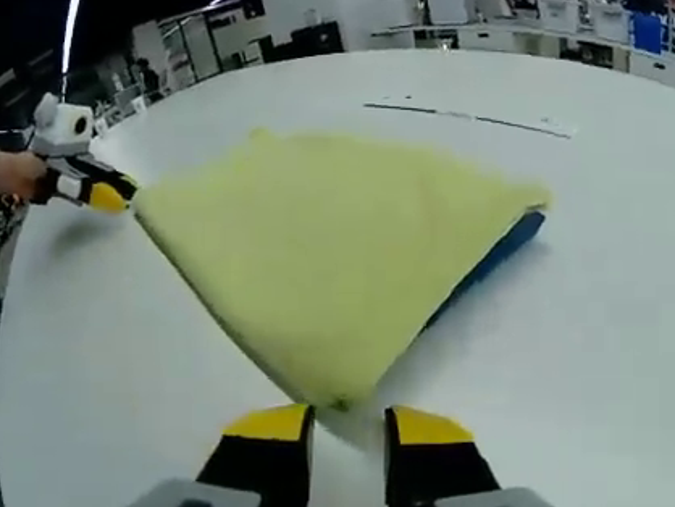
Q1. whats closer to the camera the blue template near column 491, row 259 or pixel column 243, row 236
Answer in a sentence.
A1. I'd say the blue template near column 491, row 259.

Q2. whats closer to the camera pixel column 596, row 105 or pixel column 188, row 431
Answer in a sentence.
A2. I'd say pixel column 188, row 431.

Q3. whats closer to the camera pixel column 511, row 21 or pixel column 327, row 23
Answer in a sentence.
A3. I'd say pixel column 511, row 21.

